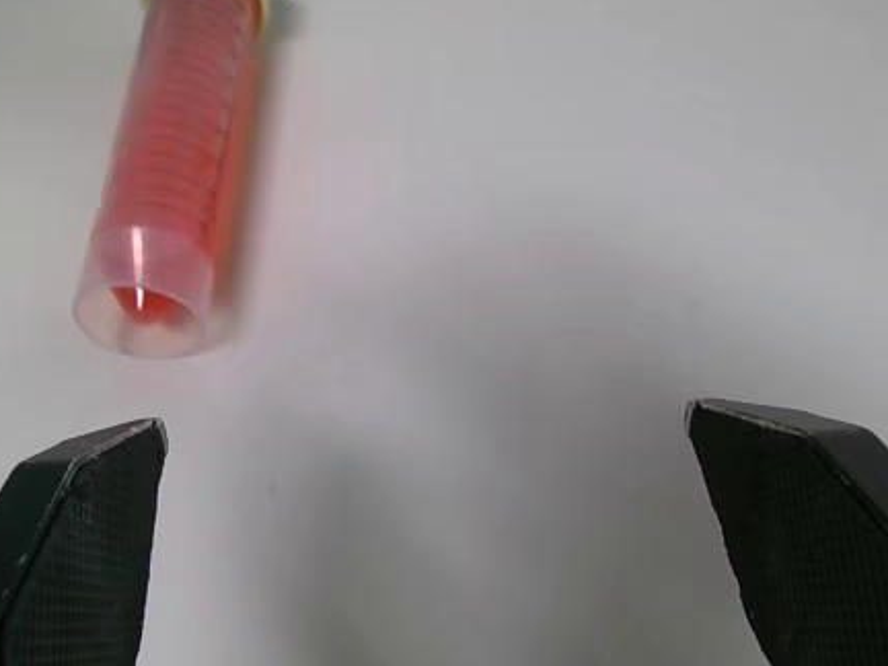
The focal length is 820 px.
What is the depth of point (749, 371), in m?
0.158
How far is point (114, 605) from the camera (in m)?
0.081
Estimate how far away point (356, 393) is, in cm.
16.6
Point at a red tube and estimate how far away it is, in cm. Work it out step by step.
Position in the image: (179, 173)
Edges: (116, 140), (249, 158)
Span in the image = sqrt((249 - 116)^2 + (158 - 140)^2) = 134 px
Physical span: about 3.1 cm
Depth = focal length * physical span / span in the image = 820 * 3.1 / 134 = 19.0 cm
